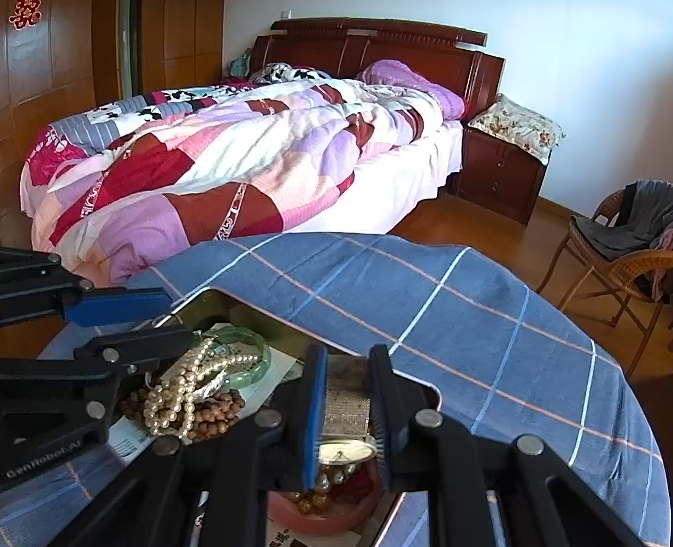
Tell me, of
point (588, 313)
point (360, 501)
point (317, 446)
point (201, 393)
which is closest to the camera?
point (317, 446)

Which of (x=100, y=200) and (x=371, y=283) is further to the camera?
(x=100, y=200)

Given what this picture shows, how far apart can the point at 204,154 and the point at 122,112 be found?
1033 millimetres

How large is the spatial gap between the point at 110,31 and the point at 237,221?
2.548 metres

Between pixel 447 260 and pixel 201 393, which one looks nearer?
pixel 201 393

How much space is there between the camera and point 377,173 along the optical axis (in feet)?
3.372

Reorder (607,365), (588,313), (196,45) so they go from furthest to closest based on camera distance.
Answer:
(196,45), (588,313), (607,365)

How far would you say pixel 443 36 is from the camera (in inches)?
64.90

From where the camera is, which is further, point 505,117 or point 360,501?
point 505,117

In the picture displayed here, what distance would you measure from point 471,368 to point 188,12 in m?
3.527

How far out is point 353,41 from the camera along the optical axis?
6.378 feet

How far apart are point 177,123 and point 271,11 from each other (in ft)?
7.693

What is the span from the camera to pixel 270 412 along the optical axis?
8.1 centimetres

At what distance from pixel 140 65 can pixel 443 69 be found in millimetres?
2514

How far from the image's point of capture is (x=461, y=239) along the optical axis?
1.587 m

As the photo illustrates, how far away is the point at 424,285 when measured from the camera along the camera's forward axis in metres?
0.329

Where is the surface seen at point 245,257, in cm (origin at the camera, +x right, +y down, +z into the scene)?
(-9.5, -1.6, 34.2)

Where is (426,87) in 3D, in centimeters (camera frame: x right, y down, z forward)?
(49.2, -102.7, 159.7)

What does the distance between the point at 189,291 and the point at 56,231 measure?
0.617 m

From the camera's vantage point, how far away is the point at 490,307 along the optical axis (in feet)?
1.013

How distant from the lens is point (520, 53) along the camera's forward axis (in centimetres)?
151.6

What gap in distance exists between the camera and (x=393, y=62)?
5.771 ft

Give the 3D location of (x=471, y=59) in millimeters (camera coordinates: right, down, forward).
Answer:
(803, -1285, 1592)
